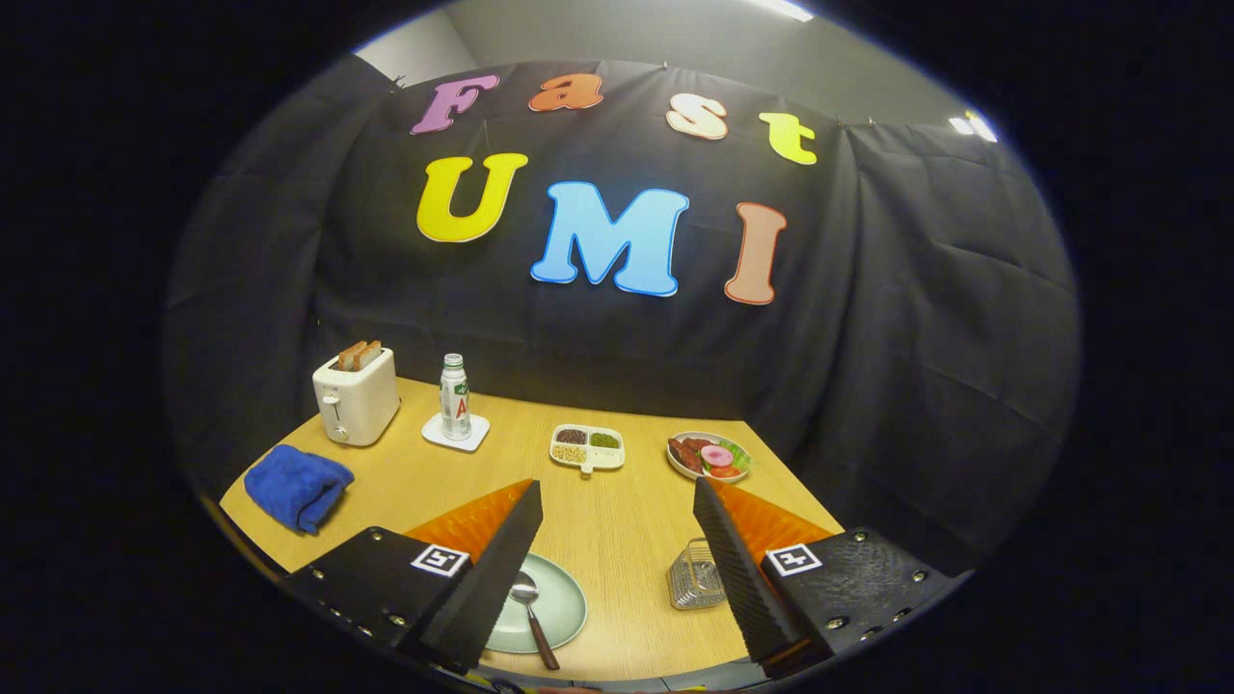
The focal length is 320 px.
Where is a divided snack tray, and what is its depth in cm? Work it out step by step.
Pixel: (588, 447)
Opposite edges: (549, 449), (625, 449)
Size in pixels = 625 - 549 = 76 px
True size ≈ 15.9 cm
Distance = focal length * true size / size in pixels = 320 * 15.9 / 76 = 66.9 cm
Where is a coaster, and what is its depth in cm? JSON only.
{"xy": [473, 436], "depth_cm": 60.5}
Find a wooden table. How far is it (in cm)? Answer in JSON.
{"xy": [617, 520], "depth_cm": 45.1}
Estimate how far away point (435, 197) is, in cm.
61.4
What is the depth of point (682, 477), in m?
0.592
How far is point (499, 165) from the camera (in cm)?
59.9
